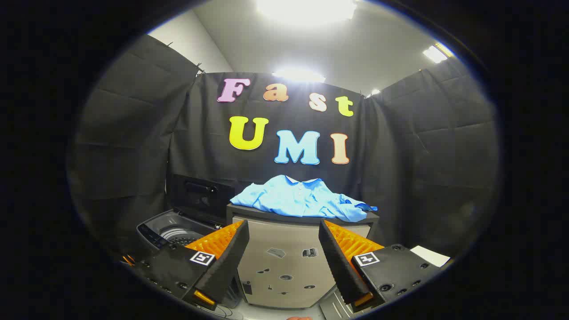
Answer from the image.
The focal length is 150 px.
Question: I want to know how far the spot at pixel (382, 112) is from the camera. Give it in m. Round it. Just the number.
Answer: 1.14

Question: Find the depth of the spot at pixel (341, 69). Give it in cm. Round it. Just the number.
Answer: 193

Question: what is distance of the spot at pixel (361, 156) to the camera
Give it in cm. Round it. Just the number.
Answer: 122

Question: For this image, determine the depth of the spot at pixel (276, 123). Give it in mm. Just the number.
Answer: 1185

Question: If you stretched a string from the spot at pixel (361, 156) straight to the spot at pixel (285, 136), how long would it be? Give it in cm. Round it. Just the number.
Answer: 72

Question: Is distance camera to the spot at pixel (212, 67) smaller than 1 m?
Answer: No.

